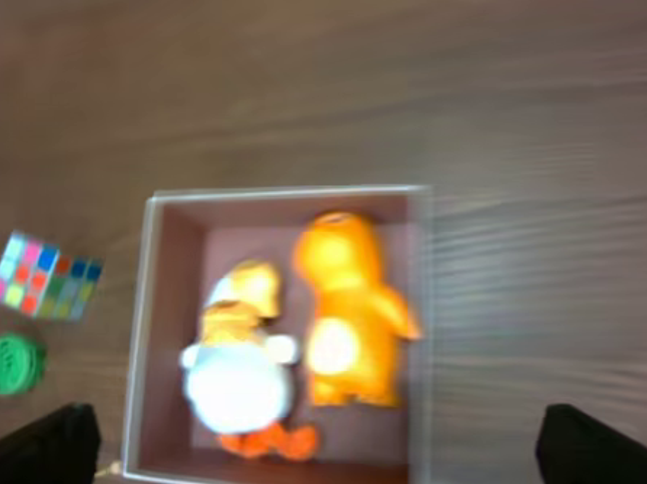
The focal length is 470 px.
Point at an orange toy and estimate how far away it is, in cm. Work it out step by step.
Pixel: (361, 320)
Opposite edges: (348, 213), (368, 403)
Size in the image = √((368 - 348)² + (403 - 213)²) = 191 px
Physical size ≈ 13.1 cm
Depth = focal length · physical size / size in the image = 470 · 13.1 / 191 = 32.2 cm
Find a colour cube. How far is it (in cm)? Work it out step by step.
Pixel: (45, 280)
Opposite edges: (31, 316), (56, 248)
Size in the image = √((56 - 31)² + (316 - 248)²) = 72 px
Physical size ≈ 6.0 cm
Depth = focal length · physical size / size in the image = 470 · 6.0 / 72 = 39.2 cm
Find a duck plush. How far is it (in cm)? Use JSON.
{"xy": [238, 378], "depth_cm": 32.4}
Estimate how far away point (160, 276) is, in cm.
34.7
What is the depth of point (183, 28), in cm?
47.7
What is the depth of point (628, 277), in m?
0.341
